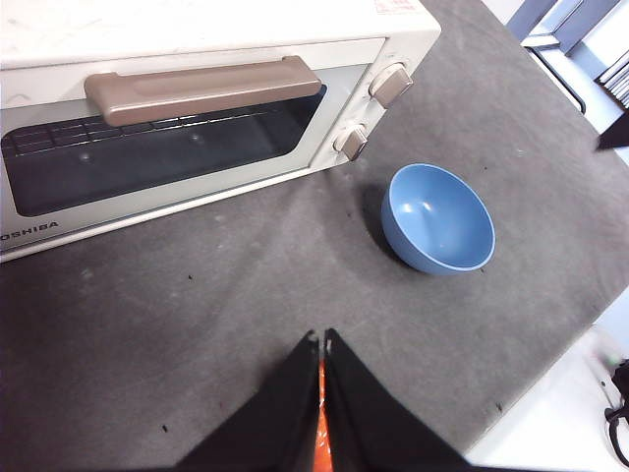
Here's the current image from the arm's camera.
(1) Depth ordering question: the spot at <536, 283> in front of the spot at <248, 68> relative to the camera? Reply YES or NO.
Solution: NO
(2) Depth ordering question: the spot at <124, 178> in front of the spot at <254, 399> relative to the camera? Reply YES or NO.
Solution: NO
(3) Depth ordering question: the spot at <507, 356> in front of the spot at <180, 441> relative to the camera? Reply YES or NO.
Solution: NO
